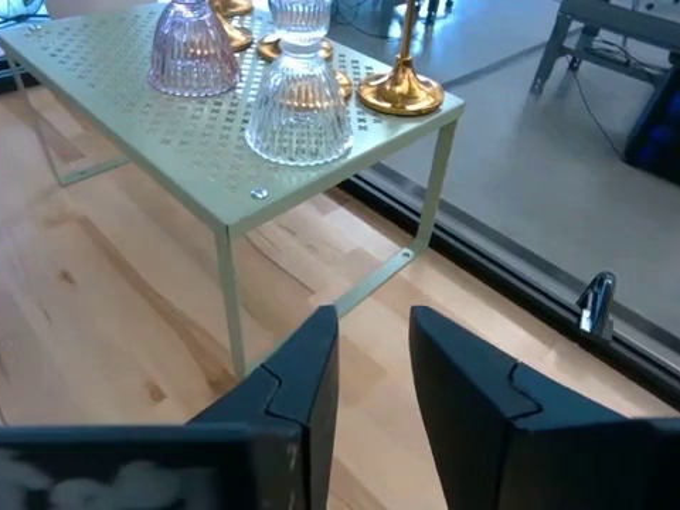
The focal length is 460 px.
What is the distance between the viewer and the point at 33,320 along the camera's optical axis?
1.167 feet

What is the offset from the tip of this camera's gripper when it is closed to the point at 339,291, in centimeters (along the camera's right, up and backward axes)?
(-1.1, -1.4, -29.9)

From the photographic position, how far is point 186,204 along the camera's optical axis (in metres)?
0.253

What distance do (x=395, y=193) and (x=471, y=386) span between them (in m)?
0.428

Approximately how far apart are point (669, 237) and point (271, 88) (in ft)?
7.097

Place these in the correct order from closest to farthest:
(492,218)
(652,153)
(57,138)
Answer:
1. (57,138)
2. (492,218)
3. (652,153)

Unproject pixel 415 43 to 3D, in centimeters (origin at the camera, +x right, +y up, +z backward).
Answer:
(53.1, 148.4, -320.1)

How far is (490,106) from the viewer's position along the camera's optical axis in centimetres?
262.5

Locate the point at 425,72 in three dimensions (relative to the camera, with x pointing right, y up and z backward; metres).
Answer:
(0.532, 1.130, -2.839)

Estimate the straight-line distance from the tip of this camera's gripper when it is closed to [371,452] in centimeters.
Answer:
23.0

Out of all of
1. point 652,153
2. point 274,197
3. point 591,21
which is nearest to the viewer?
point 274,197

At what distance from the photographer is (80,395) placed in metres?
0.317

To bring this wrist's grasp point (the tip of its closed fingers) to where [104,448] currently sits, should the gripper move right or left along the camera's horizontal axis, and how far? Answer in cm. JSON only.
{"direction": "left", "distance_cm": 2.8}

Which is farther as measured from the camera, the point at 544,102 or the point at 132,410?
the point at 544,102

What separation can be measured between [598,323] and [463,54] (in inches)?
124.24

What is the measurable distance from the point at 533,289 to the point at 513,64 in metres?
3.153

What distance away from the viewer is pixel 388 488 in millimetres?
293

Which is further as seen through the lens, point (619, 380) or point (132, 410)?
point (619, 380)

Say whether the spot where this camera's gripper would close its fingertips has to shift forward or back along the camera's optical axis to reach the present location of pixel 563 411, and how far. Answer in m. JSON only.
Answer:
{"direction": "back", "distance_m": 0.049}

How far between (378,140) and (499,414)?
0.857 feet

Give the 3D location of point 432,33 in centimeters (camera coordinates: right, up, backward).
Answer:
(68.5, 163.5, -336.5)

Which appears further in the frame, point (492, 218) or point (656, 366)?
point (492, 218)

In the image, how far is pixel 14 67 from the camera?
39.5 cm

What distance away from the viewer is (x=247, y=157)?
277 mm

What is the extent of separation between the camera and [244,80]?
1.161ft

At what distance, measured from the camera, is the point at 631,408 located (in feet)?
1.151

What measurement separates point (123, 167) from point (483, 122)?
2307 mm
